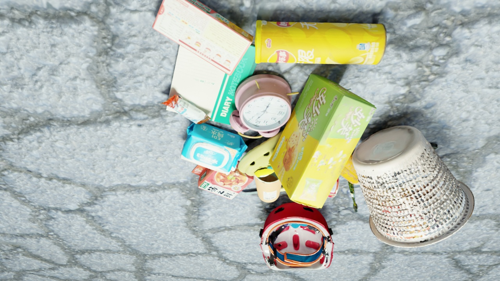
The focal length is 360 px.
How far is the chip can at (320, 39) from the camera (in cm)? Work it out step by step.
Edges: (254, 41), (385, 44)
Actual size parallel to the image plane ≈ 22.4 cm
Size in pixels = sqrt((385 - 254)^2 + (44 - 41)^2) = 131 px
Depth = focal length * actual size / size in pixels = 360 * 22.4 / 131 = 61.6 cm
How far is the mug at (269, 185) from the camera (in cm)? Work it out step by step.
Edges: (267, 168), (267, 202)
Actual size parallel to the image plane ≈ 8.8 cm
Size in pixels = 202 - 168 = 34 px
Depth = focal length * actual size / size in pixels = 360 * 8.8 / 34 = 93.2 cm
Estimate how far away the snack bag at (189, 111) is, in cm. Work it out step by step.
Edges: (169, 98), (207, 120)
Actual size parallel to the image plane ≈ 9.3 cm
Size in pixels = sqrt((207 - 169)^2 + (120 - 98)^2) = 44 px
Depth = focal length * actual size / size in pixels = 360 * 9.3 / 44 = 76.1 cm
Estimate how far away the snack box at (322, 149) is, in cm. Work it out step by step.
Edges: (345, 88), (290, 199)
Actual size parallel to the image plane ≈ 23.3 cm
Size in pixels = sqrt((345 - 290)^2 + (199 - 88)^2) = 124 px
Depth = focal length * actual size / size in pixels = 360 * 23.3 / 124 = 67.6 cm
